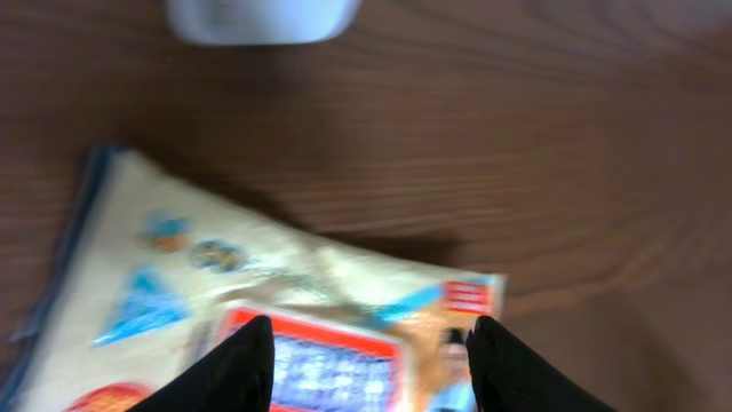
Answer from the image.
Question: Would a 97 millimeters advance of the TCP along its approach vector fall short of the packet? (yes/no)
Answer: No

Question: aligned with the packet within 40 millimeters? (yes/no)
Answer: No

